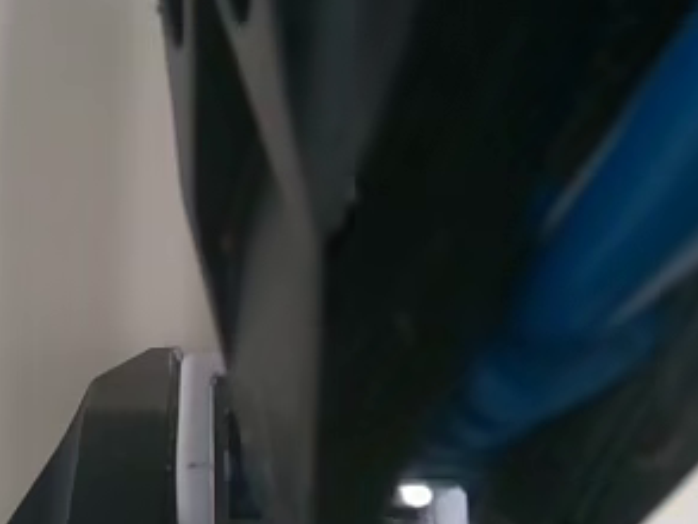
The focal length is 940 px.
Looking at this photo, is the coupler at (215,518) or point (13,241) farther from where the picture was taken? point (13,241)
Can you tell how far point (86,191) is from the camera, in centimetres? The camera is 11 cm from point (86,191).
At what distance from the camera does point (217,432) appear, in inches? I'd estimate 3 in.
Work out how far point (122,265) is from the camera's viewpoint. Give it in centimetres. Its depth is about 11 cm.
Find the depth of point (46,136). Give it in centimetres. It's 11 cm away.
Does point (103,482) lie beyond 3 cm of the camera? Yes.
